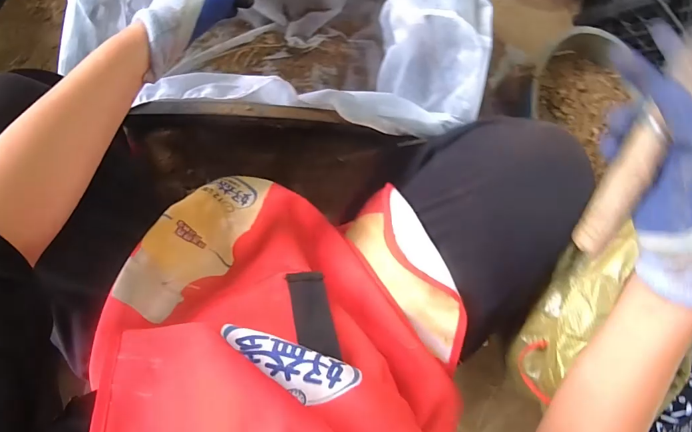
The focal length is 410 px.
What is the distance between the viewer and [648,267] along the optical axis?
0.677 ft

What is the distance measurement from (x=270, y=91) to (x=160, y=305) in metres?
0.27

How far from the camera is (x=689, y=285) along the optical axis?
18.0cm

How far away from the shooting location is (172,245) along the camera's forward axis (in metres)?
0.36

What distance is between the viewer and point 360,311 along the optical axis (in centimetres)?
38.4

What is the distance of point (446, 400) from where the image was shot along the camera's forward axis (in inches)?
14.48

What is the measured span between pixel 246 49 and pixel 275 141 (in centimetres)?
17.5

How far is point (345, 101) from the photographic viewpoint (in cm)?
46.4

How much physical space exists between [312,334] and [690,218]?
0.28 metres

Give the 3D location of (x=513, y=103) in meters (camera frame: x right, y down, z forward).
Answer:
(0.344, -0.239, 0.781)

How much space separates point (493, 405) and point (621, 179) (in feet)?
2.75

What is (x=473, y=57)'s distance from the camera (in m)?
0.45

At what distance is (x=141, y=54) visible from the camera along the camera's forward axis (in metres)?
0.29

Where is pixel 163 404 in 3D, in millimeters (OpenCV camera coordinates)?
(-101, 102, 192)

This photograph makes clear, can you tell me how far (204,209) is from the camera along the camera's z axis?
0.42 m

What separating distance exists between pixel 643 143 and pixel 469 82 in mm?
275

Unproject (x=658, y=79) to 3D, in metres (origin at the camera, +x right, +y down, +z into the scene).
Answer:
(0.190, -0.090, 0.187)
